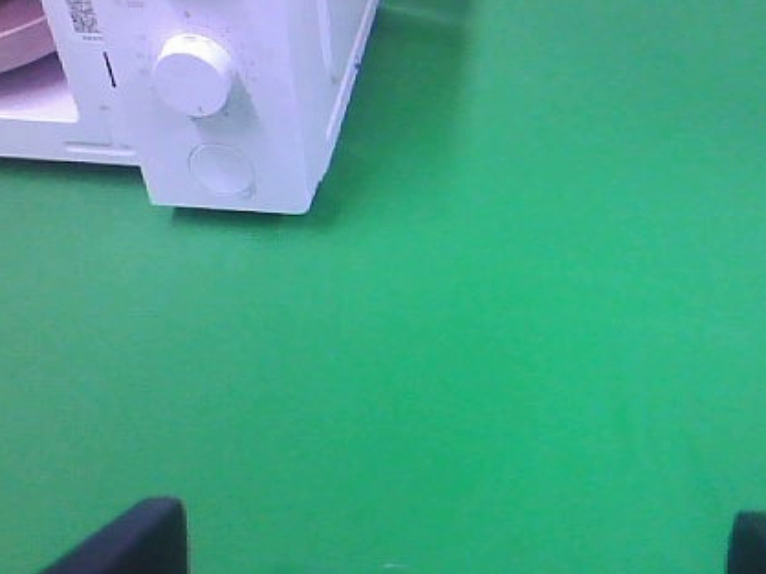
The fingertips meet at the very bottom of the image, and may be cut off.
Query: What lateral correction lines the TCP up with the small white round plastic dial at pixel column 195, row 74, in cm? Round it.
Result: Left by 12 cm
Query: Relative to where the hand is now, is the round button at pixel column 218, row 165 left or right?
Result: Left
Query: On the wrist camera, does the arm need to shift up or down to be pointed dead at the small white round plastic dial at pixel column 195, row 74?
Result: Up
Query: Please estimate how far the round button at pixel column 218, row 165 lies ahead of the gripper tips along its pointing axis. Report lengths in cm. Round it.
Result: About 39 cm
